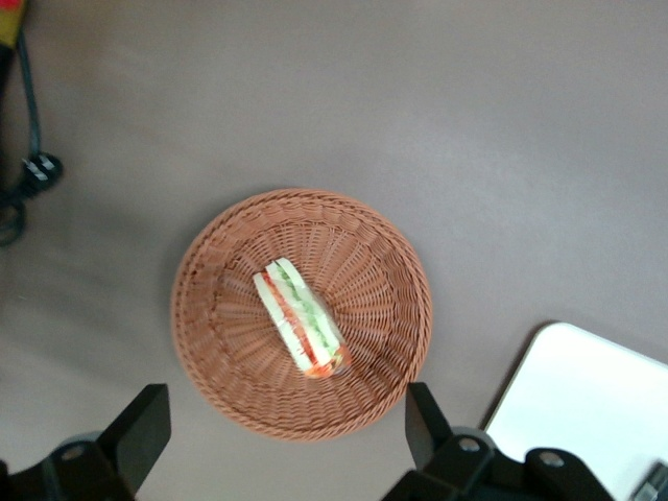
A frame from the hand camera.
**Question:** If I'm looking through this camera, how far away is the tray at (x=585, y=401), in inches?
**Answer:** 20.9 in.

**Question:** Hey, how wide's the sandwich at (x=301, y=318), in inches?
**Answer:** 2.1 in.

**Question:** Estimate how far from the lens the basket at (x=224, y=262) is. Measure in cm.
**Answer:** 48.3 cm.

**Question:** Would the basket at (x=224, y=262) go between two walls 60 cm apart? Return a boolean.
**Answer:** True

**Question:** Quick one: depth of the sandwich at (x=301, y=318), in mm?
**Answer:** 414 mm.

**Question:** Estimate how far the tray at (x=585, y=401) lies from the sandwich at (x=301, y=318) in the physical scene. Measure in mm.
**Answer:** 403 mm.

